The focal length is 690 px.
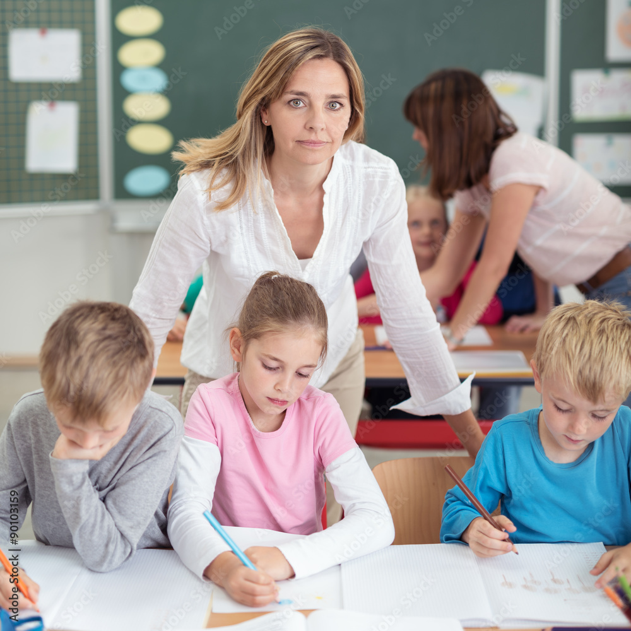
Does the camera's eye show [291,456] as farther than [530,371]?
No

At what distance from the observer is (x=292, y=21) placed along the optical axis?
11.8 ft

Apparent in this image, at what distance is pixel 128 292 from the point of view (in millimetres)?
4121

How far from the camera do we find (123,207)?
3.85 metres

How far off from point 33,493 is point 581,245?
192 cm

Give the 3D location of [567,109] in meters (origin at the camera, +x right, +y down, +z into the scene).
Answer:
(1.35, -1.10, 3.68)

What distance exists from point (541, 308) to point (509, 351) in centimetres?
47

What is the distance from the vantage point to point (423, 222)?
3.05 metres

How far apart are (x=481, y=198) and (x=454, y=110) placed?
13.2 inches

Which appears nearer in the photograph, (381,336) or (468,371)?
(468,371)

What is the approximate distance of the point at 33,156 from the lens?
366cm

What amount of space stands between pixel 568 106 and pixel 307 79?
2.74 m

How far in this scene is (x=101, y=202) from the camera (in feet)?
12.6

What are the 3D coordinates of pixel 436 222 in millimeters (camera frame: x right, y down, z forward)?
(541, -414, 3053)

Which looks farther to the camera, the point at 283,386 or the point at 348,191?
the point at 348,191

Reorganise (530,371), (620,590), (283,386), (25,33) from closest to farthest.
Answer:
(620,590)
(283,386)
(530,371)
(25,33)

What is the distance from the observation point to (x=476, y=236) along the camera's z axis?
103 inches

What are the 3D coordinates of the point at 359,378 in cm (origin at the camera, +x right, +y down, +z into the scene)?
(12, 17, 182)

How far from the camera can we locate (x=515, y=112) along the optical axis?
3699 millimetres

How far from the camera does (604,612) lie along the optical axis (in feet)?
3.31

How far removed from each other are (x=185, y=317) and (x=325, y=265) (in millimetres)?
1243

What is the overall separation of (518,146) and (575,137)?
170 centimetres

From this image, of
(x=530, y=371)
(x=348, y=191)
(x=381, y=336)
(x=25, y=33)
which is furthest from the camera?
(x=25, y=33)
